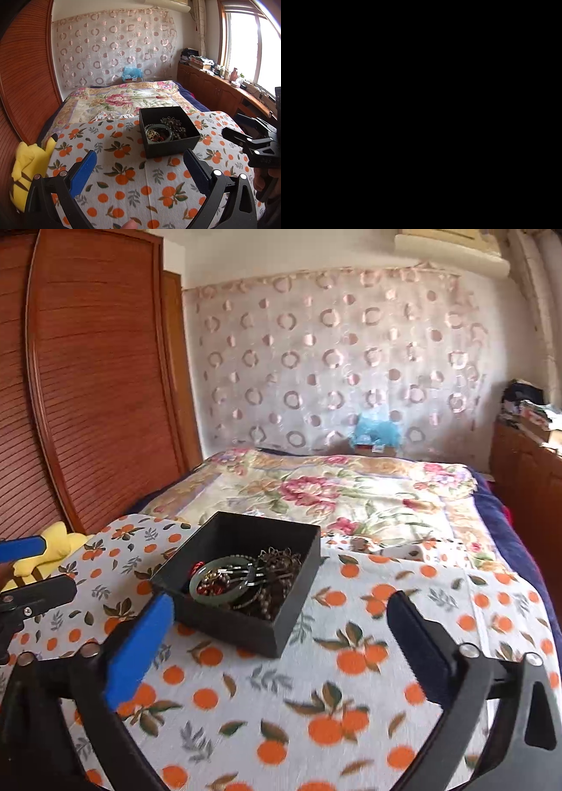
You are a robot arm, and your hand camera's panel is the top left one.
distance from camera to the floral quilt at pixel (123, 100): 41.5 in
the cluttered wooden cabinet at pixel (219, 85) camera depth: 44.5 in
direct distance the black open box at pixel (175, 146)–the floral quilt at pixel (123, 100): 35.5 in
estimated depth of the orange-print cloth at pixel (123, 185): 7.4 in
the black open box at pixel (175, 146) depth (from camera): 8.8 in
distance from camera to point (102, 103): 40.2 in
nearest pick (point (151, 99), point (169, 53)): point (151, 99)
